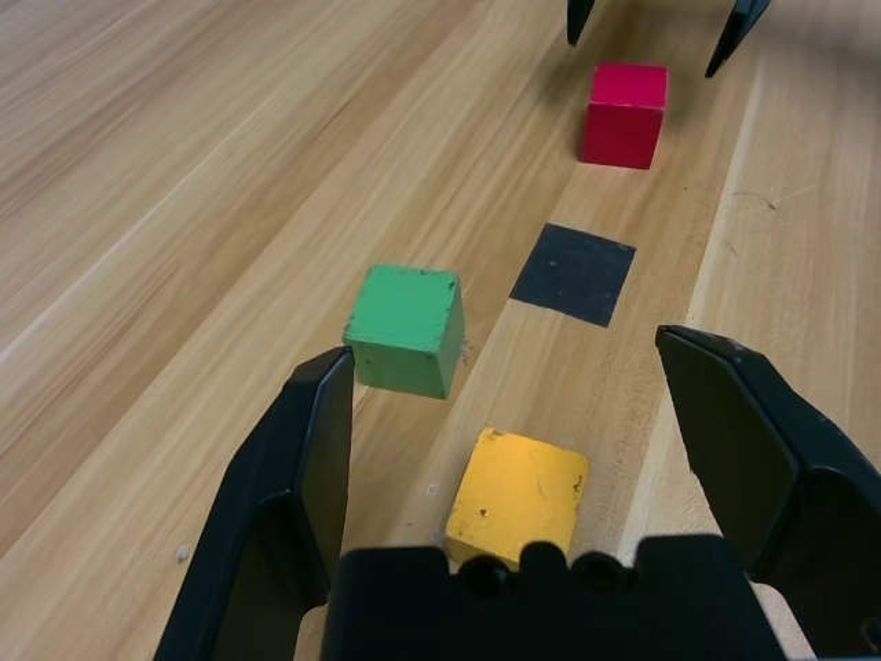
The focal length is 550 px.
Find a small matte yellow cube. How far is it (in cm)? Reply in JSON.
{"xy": [521, 489], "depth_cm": 17.8}
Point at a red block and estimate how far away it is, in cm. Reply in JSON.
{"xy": [628, 95], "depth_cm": 29.0}
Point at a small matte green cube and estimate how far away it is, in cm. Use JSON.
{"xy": [405, 329], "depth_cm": 21.6}
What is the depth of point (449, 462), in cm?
22.4
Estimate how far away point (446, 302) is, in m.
0.220
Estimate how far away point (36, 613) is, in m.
0.202
